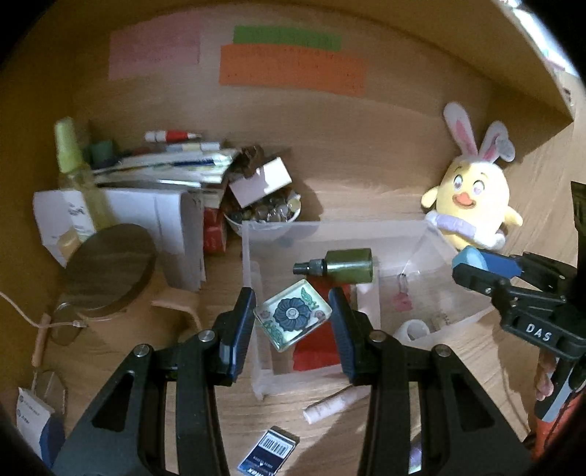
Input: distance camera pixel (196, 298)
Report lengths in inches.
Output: 5.6 in
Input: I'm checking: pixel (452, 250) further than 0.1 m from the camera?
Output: Yes
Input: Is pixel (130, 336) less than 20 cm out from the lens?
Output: Yes
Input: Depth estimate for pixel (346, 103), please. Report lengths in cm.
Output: 28.4 cm
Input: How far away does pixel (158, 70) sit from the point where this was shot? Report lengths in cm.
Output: 20.1 cm
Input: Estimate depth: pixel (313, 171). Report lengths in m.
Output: 0.349 m
